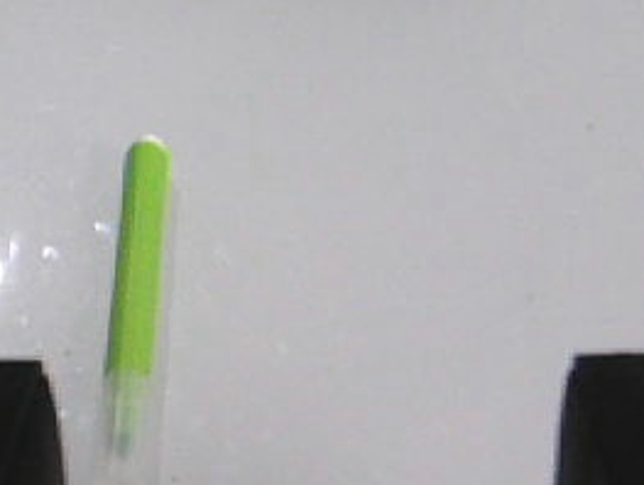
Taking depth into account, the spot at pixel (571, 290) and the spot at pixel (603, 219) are 1.3 in apart.
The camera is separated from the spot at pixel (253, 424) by 15.7 in.
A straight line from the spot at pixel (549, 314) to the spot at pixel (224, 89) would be 6.0 in long.
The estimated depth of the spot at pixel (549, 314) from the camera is 16.8 in.
